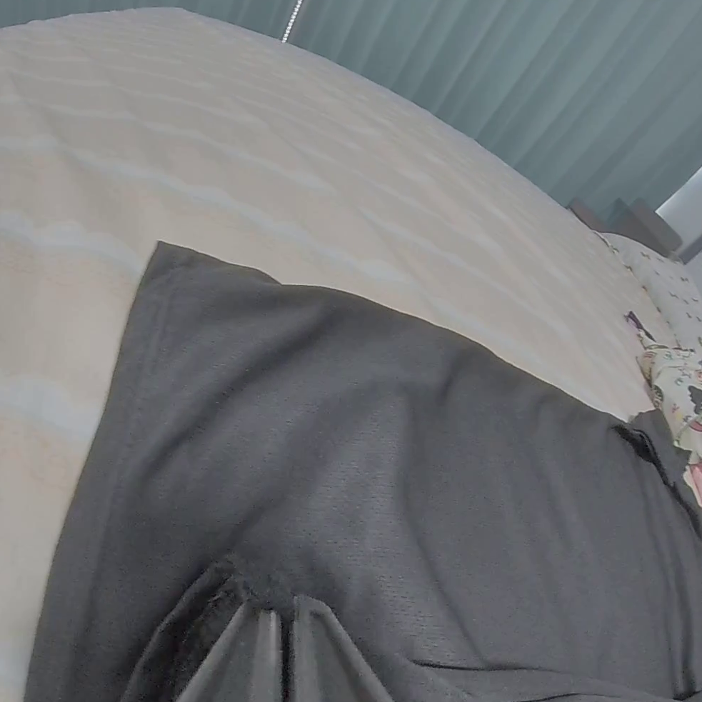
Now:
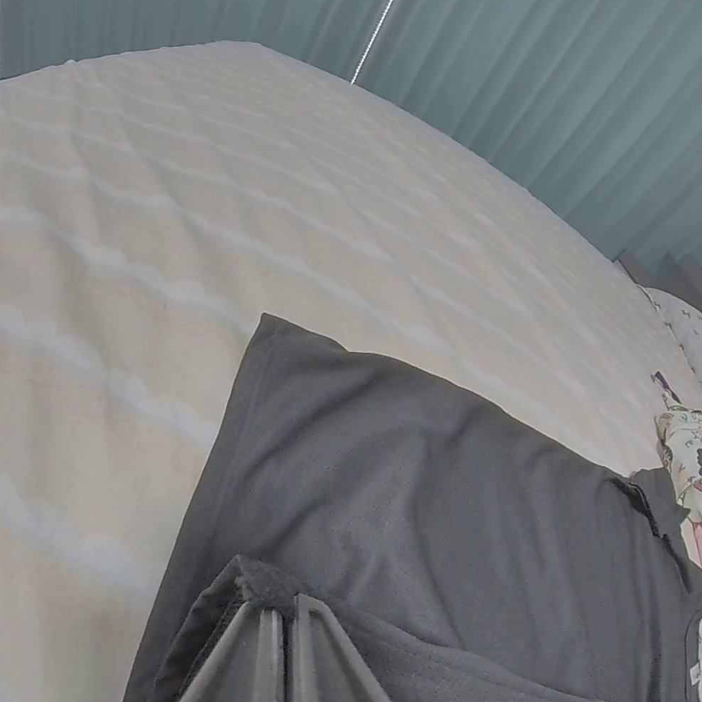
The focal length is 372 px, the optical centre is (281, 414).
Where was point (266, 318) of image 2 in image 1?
[162, 247]
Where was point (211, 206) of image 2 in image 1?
[105, 142]
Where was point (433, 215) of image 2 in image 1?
[379, 152]
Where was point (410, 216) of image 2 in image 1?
[354, 151]
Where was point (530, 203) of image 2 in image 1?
[478, 151]
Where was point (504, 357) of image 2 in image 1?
[481, 295]
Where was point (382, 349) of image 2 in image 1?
[332, 283]
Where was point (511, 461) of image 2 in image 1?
[512, 415]
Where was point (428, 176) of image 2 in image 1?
[369, 118]
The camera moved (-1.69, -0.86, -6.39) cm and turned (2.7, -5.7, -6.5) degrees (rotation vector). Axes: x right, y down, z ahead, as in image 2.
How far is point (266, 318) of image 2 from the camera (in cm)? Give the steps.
Same point in image 1: (162, 247)
Lens distortion: too large to triangulate
Depth by eye ≈ 20.9 cm
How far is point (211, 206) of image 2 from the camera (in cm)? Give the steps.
Same point in image 1: (105, 142)
Lens distortion: too large to triangulate
Depth by eye ≈ 27.7 cm
